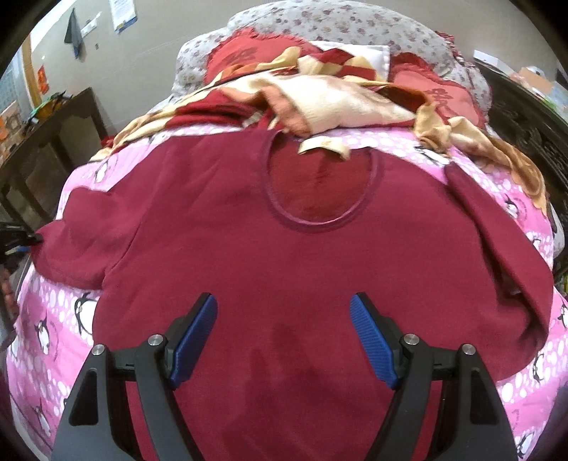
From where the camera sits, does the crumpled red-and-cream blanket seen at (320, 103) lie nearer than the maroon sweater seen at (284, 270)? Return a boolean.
false
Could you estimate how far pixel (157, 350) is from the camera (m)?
0.063 meters
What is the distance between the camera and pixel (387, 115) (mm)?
236 millimeters
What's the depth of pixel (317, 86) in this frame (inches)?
8.6 inches
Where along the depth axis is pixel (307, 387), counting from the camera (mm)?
118 millimeters
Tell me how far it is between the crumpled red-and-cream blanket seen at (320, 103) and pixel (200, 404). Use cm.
30.7 centimeters
